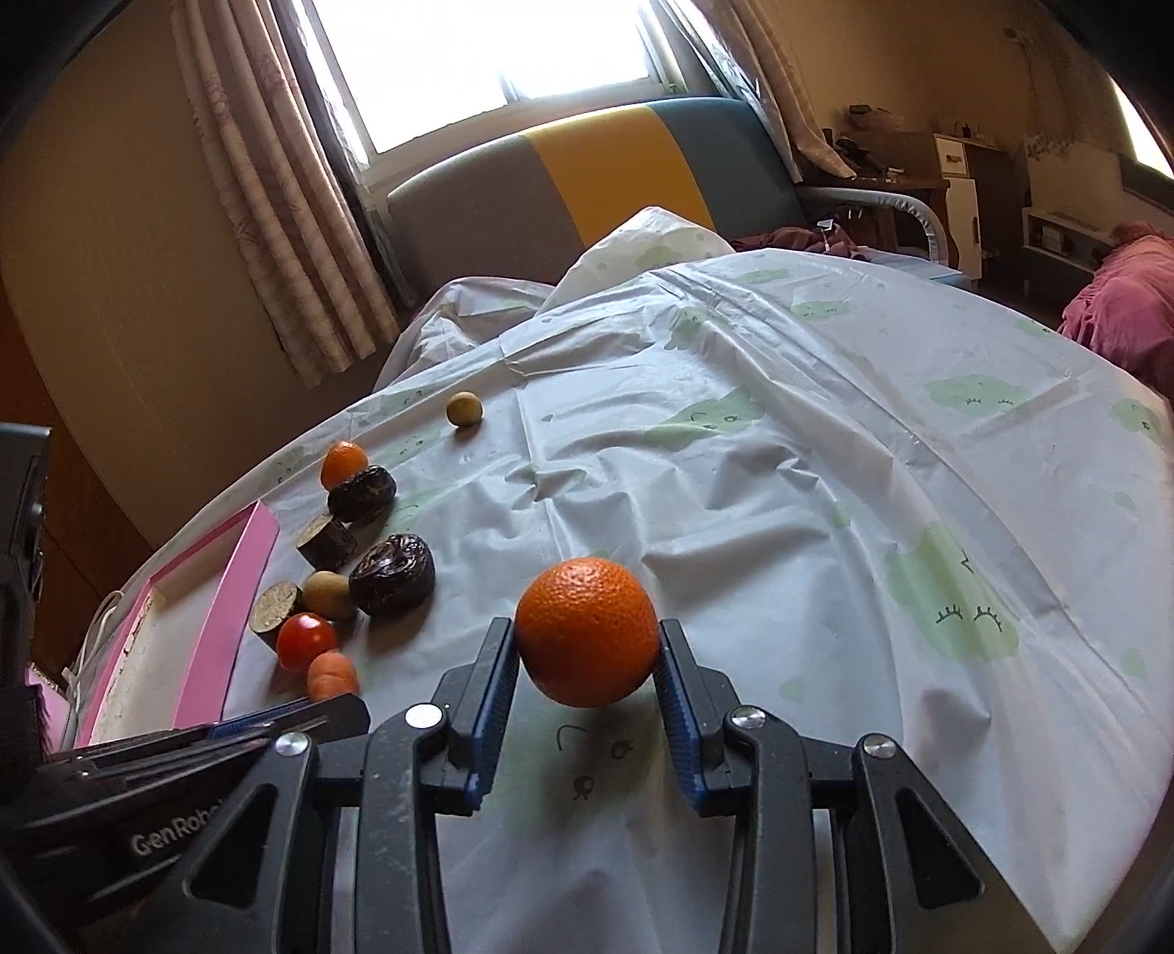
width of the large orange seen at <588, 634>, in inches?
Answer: About 1.3 in.
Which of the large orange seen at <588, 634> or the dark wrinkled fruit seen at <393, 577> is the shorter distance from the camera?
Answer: Looks like the large orange.
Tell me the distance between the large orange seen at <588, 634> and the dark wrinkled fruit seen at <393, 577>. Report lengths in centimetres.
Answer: Approximately 11.1 cm.
